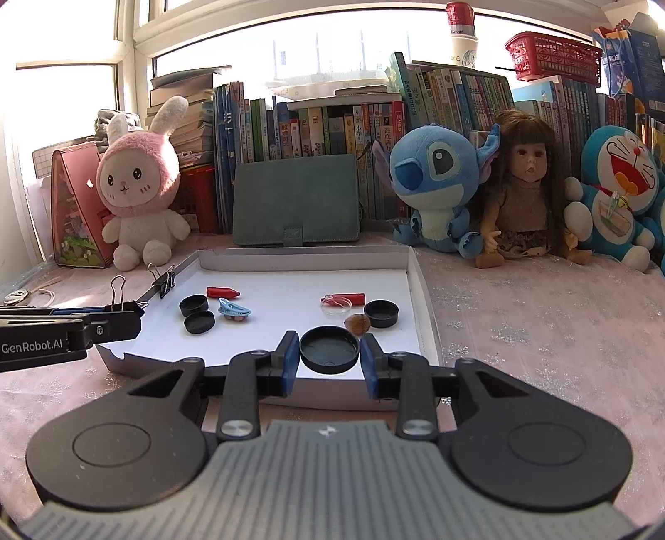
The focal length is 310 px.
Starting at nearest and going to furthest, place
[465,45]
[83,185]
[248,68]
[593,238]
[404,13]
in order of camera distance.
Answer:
[593,238] → [83,185] → [465,45] → [404,13] → [248,68]

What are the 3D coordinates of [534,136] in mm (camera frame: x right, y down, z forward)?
(292, -182, 341)

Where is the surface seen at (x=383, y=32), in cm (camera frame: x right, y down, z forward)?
(14.0, -58.9, 61.7)

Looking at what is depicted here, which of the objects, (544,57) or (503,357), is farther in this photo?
(544,57)

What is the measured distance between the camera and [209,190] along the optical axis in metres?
0.555

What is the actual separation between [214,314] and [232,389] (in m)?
0.272

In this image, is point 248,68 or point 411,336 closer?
point 411,336

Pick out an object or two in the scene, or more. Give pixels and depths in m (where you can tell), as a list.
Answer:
- brown nut (358, 324)
- blue hair clip (235, 310): 0.307 m
- black round cap (329, 349): 0.151 m
- green case (296, 200): 0.502 m
- doll (520, 195): 0.394 m
- clear ring (337, 302)

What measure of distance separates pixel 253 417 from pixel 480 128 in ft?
2.015

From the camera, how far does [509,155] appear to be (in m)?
0.376

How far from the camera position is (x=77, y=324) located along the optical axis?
0.347 feet

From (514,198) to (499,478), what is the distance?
46.0 cm

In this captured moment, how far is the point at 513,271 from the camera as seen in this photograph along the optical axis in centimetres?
37.0

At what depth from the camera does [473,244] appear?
14.84 inches

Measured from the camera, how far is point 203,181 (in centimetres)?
54.1

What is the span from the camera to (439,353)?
0.694ft

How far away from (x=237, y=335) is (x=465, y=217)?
0.334 meters

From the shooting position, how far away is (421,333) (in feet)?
0.883
